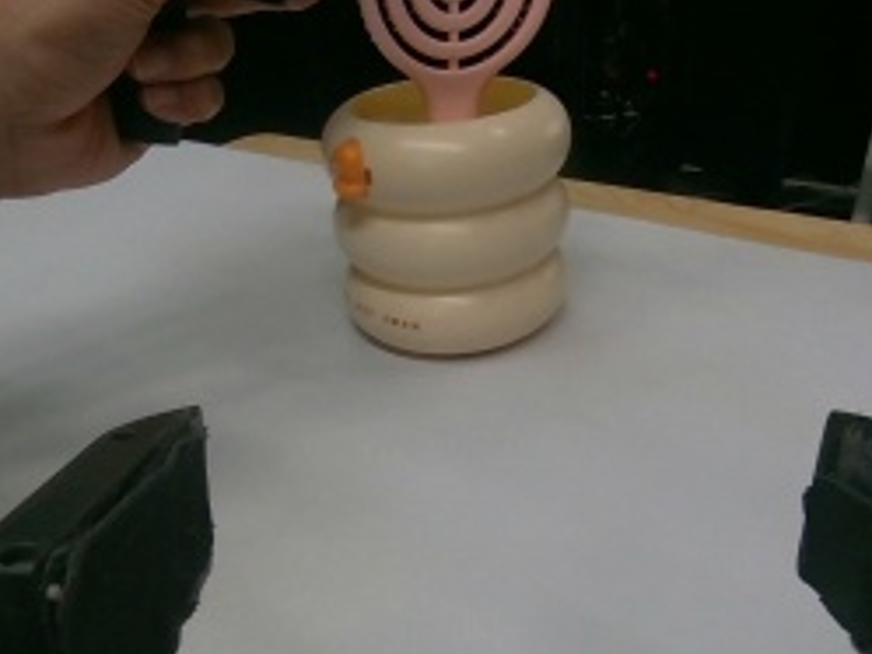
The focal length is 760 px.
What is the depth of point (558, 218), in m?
0.316
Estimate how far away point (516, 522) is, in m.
0.247
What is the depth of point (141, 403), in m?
0.324
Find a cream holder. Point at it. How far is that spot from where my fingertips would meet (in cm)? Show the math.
Where the fingertips would meet: at (490, 456), depth: about 11.2 cm
Cream holder: at (453, 208), depth: about 28.9 cm
Forward = object depth - fingertip depth = 28.9 - 11.2 = 17.7 cm
Right of the fingertips: about 0.0 cm
Down from the fingertips: about -8.4 cm
Straight-line distance = sqrt(forward^2 + right^2 + down^2) = sqrt(17.7^2 + 0.0^2 + (-8.4)^2) = 19.6 cm
